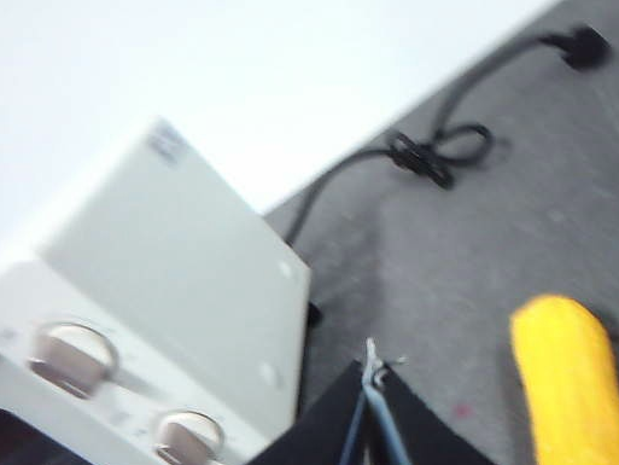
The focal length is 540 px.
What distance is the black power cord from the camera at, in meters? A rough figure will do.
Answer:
Around 0.49m.
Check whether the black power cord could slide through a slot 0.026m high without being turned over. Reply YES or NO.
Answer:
NO
